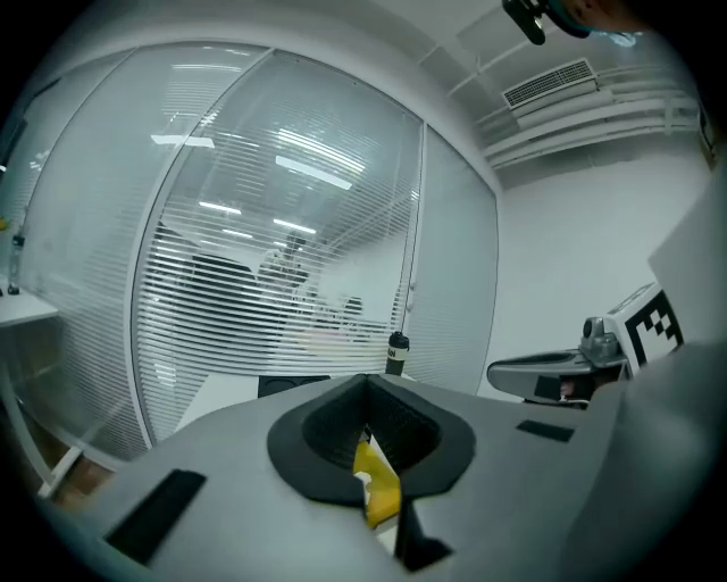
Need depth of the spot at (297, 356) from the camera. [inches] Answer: It's roughly 22.4 in from the lens.
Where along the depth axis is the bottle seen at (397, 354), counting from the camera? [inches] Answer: Depth: 25.9 in.
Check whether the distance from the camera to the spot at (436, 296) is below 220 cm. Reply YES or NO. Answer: YES
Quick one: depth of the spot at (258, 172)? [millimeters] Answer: The depth is 476 mm.
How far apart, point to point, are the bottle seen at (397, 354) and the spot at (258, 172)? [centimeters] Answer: Looks like 86.2 cm.
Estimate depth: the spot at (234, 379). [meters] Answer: 0.440 m.
